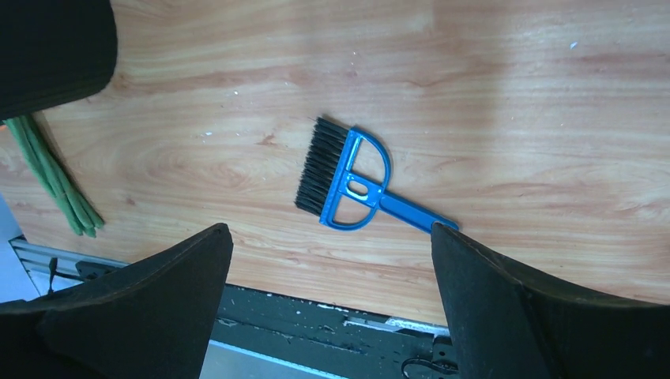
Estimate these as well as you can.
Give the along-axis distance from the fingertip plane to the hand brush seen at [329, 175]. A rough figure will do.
5 inches.

